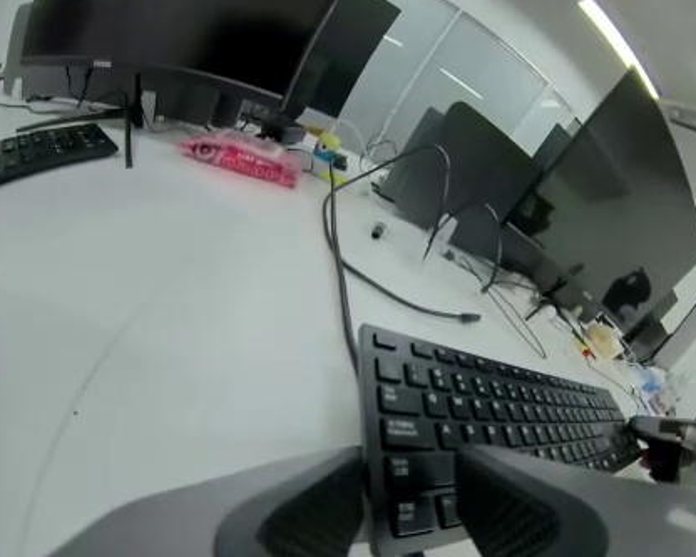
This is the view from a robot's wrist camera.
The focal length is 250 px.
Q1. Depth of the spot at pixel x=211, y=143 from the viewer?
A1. 339 millimeters

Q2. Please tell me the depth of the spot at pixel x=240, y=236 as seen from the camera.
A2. 250 millimeters

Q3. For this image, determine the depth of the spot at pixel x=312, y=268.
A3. 254 millimeters

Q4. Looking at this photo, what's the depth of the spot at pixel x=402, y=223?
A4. 491 millimeters

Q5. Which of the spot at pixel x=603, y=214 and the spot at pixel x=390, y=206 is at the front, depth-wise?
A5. the spot at pixel x=603, y=214

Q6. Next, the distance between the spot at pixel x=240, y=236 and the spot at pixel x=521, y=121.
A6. 3142 millimeters

